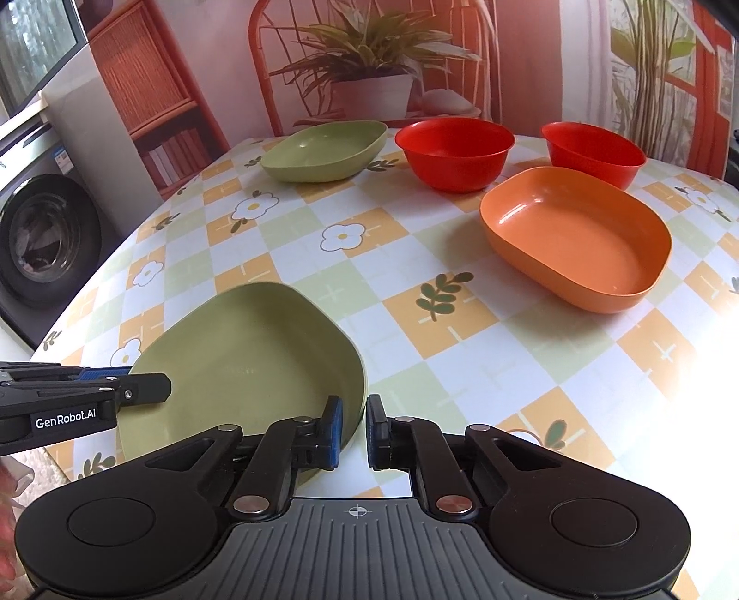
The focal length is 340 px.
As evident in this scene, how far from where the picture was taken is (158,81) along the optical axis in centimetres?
50.1

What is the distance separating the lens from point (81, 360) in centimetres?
27.6

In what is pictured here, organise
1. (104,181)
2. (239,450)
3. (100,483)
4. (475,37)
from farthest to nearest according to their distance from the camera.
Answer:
(104,181) → (475,37) → (239,450) → (100,483)

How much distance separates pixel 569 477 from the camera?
0.188 ft

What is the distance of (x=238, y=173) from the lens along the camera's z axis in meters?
0.47

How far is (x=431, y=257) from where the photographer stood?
261mm

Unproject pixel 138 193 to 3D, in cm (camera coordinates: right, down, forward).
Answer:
(-84.4, -50.9, 110.0)

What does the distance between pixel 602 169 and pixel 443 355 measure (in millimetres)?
238

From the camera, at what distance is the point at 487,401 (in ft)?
0.59

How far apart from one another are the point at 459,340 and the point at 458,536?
169 millimetres

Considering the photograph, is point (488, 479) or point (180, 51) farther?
point (180, 51)

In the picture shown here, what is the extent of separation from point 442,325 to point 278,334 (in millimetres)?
104

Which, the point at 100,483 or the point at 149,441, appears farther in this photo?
the point at 149,441

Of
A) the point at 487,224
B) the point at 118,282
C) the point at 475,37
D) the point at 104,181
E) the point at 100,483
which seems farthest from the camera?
the point at 104,181

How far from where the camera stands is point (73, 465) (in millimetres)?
197

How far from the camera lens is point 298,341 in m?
0.20

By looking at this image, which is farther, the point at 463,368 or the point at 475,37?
the point at 475,37

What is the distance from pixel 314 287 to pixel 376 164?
0.21 m

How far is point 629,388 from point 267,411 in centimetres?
21.5

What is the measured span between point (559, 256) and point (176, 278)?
0.35 meters

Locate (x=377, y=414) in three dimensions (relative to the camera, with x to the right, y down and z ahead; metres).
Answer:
(0.008, 0.030, 0.112)

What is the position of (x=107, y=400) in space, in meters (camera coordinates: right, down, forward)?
(-0.121, 0.039, 0.136)

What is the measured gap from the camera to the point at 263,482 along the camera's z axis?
0.06m
